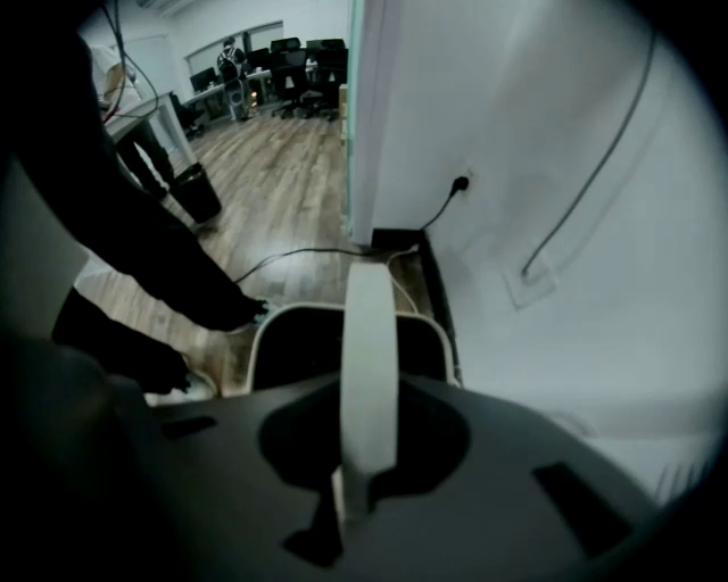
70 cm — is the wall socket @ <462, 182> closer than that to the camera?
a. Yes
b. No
a. Yes
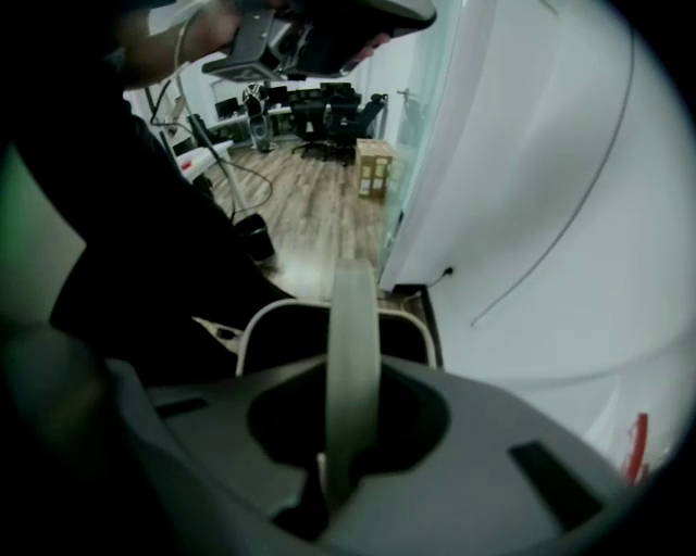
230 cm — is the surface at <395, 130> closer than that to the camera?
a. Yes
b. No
a. Yes
